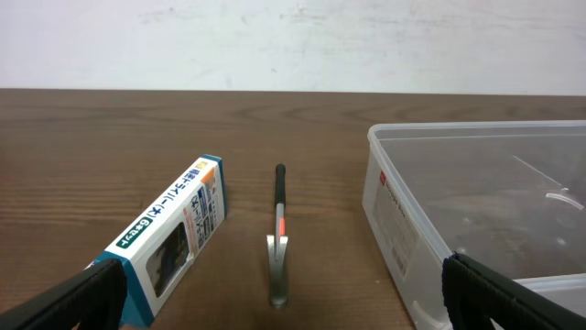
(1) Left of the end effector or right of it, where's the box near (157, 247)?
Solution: left
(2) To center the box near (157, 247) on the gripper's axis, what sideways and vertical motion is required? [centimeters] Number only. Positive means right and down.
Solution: [-9.9, 7.6]
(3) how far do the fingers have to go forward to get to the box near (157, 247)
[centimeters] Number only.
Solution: 9.6
